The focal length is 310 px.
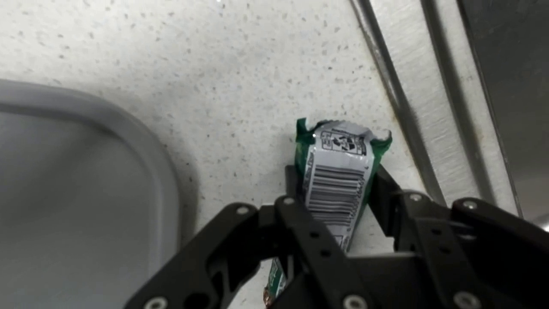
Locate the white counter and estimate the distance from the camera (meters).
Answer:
(240, 86), 0.164 meters

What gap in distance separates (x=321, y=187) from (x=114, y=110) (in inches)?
4.11

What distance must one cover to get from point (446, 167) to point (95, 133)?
0.20 metres

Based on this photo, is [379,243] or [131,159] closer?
[131,159]

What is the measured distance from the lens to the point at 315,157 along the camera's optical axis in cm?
14.3

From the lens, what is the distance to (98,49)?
15.4 cm

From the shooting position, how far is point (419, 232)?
0.10m

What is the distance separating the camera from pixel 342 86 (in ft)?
0.55

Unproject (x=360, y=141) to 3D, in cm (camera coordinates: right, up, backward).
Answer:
(4.0, 0.4, -15.1)

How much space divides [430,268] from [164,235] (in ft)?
0.46

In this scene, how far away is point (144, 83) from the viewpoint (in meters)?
0.16

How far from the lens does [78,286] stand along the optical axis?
0.675ft

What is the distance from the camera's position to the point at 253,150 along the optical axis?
17.8 centimetres

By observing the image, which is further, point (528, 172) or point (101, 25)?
point (528, 172)

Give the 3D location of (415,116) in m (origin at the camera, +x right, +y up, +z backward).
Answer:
(0.077, 0.019, -0.175)

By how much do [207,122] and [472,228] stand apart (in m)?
0.13

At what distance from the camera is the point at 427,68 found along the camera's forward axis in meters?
0.17
